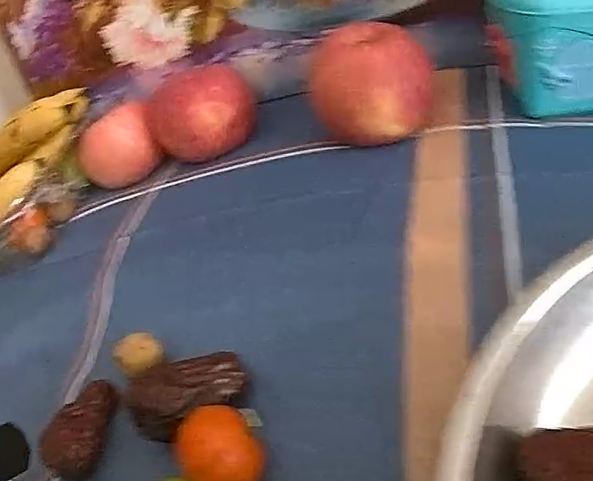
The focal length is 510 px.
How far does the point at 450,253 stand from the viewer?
20.9cm

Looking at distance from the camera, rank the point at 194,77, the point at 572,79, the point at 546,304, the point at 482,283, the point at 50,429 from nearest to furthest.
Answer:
the point at 546,304 → the point at 482,283 → the point at 50,429 → the point at 572,79 → the point at 194,77

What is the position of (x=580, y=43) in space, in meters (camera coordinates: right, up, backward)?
(0.139, 0.116, -0.226)

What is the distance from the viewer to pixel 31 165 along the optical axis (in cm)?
36.6

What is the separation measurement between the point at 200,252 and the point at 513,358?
0.185m

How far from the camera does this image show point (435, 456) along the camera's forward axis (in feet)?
0.517

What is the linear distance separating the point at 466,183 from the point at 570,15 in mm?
108

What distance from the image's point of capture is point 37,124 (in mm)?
348

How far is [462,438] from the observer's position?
5.16 inches

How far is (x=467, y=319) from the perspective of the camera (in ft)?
0.609

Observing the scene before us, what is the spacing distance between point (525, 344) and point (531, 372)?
0.010 m

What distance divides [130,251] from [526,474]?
0.265m

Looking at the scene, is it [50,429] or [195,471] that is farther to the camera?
[50,429]

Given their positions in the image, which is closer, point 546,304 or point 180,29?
point 546,304

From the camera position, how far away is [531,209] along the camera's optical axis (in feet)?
0.692

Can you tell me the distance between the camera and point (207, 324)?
242mm

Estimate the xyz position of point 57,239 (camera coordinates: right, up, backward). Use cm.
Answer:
(-19.5, 1.3, -38.1)

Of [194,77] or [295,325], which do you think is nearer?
[295,325]

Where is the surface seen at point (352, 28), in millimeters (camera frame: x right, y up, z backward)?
(25, 127, -278)

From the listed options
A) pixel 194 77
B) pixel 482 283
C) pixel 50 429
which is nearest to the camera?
pixel 482 283

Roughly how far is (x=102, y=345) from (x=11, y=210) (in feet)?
0.516

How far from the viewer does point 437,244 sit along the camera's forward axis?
21.5 centimetres

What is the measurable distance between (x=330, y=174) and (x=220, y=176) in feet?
0.273
